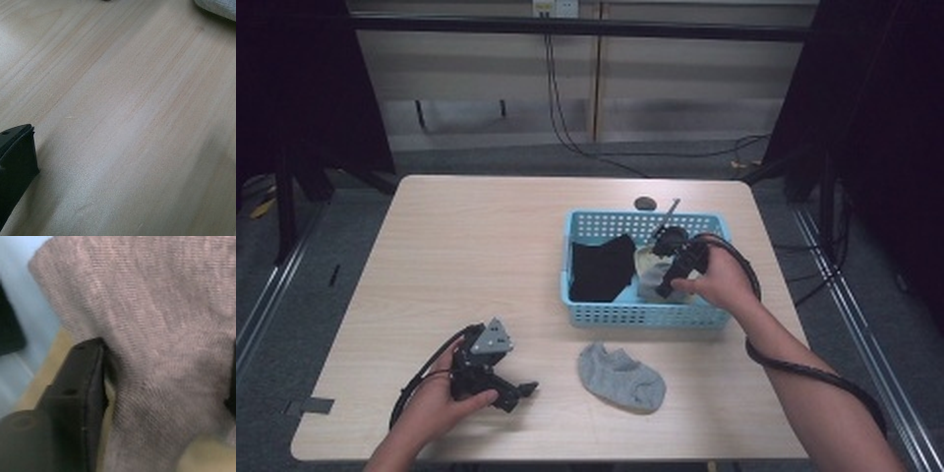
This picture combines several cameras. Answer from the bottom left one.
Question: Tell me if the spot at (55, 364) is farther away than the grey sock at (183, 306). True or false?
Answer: True

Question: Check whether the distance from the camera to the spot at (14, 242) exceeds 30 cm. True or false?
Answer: False

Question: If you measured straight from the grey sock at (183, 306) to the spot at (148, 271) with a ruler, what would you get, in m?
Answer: 0.015 m

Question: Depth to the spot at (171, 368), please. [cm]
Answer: 9.9 cm

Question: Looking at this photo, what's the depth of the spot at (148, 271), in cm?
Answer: 9.4 cm

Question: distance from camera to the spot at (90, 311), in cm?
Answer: 9.7 cm

